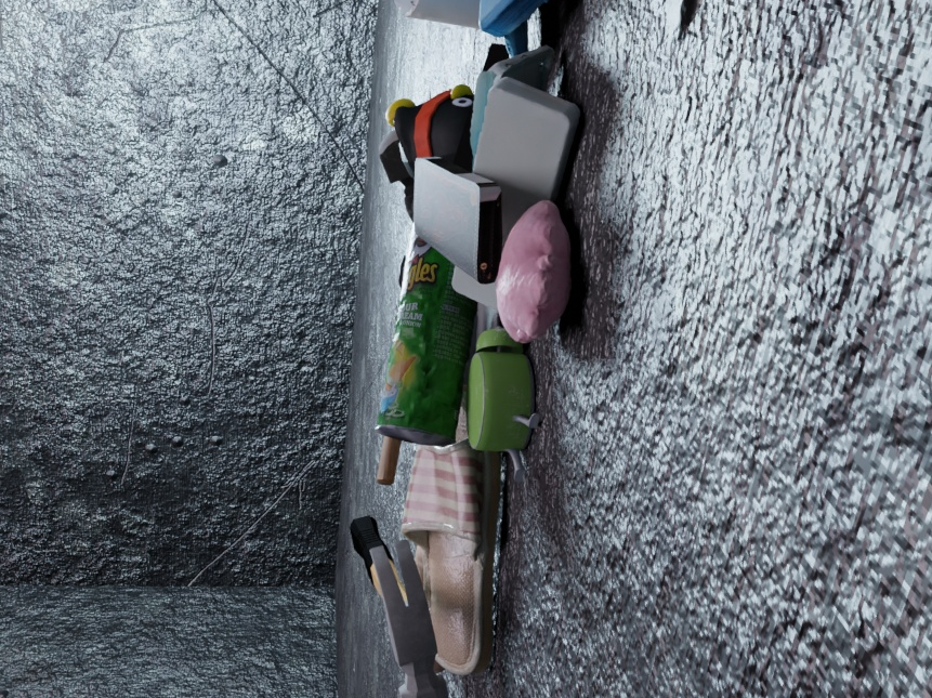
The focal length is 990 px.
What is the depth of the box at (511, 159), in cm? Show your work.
Edges: (535, 49), (493, 308)
Actual size across the view ≈ 20.6 cm
Size in pixels = √((535 - 493)² + (308 - 49)²) = 262 px
Depth = focal length × actual size / size in pixels = 990 × 20.6 / 262 = 77.8 cm
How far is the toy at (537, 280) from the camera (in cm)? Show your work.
Edges: (533, 204), (533, 340)
Actual size across the view ≈ 9.4 cm
Size in pixels = 340 - 204 = 136 px
Depth = focal length × actual size / size in pixels = 990 × 9.4 / 136 = 68.4 cm
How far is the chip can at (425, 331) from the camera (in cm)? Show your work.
Edges: (442, 255), (409, 442)
Actual size across the view ≈ 16.7 cm
Size in pixels = √((442 - 409)² + (442 - 255)²) = 190 px
Depth = focal length × actual size / size in pixels = 990 × 16.7 / 190 = 87.0 cm
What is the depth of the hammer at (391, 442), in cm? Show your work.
Edges: (409, 257), (380, 484)
Actual size across the view ≈ 28.1 cm
Size in pixels = √((409 - 380)² + (484 - 257)²) = 229 px
Depth = focal length × actual size / size in pixels = 990 × 28.1 / 229 = 121.5 cm
